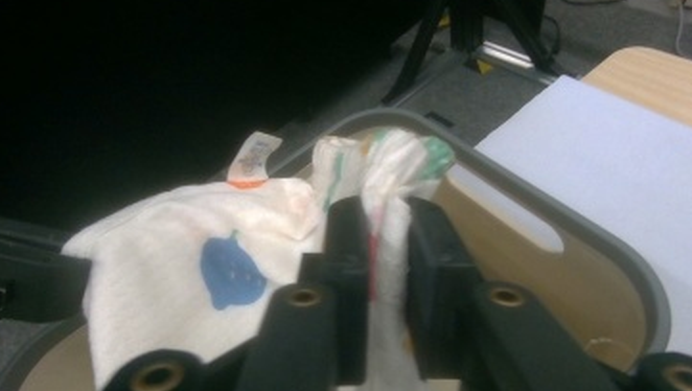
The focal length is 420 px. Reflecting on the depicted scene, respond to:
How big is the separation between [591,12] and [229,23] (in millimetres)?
1249

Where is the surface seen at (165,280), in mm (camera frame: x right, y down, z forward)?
(-58, 28, 134)

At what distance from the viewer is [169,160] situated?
1041 millimetres

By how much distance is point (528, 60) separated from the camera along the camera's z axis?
1343mm

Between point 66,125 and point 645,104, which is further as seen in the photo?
point 66,125

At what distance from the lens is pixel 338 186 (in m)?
0.111

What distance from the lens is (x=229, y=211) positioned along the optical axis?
0.523ft

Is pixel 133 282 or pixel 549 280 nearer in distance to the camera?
pixel 133 282

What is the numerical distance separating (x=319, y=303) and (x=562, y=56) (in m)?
1.539

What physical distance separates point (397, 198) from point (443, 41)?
1549mm

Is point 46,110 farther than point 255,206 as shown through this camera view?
Yes

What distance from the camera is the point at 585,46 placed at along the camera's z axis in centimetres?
135.5

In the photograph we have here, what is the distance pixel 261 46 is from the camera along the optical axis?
106.5 centimetres

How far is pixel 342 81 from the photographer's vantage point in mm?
1341

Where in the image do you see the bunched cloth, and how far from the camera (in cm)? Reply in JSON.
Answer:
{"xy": [384, 181], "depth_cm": 10.0}

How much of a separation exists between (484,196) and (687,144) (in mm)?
174

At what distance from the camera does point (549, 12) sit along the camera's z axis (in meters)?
1.505

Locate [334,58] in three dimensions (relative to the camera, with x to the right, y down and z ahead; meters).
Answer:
(-0.034, -0.415, 1.266)
